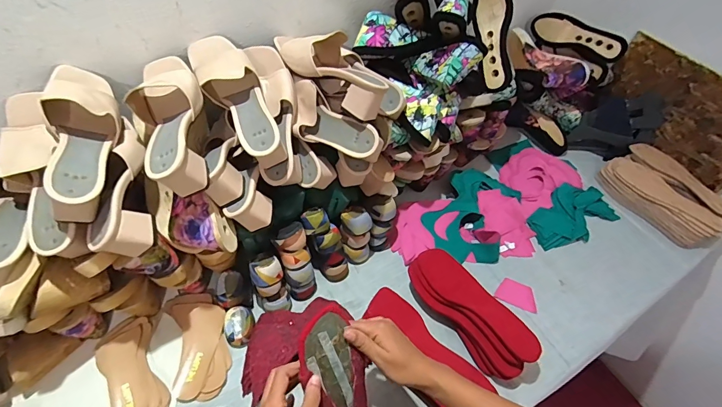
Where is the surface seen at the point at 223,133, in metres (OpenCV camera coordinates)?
(-0.236, -0.121, 0.649)

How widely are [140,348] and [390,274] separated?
45.6 centimetres

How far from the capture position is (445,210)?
0.871 metres

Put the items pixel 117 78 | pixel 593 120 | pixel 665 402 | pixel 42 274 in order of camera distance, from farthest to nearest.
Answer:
pixel 665 402, pixel 593 120, pixel 117 78, pixel 42 274

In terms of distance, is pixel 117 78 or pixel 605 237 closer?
pixel 117 78

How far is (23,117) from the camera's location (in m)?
0.521

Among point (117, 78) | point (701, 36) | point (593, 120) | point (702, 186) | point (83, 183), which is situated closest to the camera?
point (83, 183)

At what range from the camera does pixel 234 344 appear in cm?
64.3

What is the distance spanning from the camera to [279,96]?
604 mm

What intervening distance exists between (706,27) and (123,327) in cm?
122.1

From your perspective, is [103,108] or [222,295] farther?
[222,295]

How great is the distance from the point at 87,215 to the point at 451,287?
0.561 meters

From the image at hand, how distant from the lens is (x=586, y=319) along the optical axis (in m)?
0.710

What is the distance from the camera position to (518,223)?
2.702 ft

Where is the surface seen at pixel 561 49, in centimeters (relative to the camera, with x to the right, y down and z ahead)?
(53.5, -41.0, 100.4)

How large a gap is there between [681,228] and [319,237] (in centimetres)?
77.6

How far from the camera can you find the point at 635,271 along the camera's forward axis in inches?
30.73

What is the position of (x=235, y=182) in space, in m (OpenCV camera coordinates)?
(-0.188, -0.032, 0.565)

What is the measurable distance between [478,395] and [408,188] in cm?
51.9

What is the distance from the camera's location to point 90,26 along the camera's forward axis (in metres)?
0.520

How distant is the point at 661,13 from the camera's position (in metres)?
0.786

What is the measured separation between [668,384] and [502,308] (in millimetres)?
923

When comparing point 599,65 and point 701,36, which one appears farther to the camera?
point 599,65
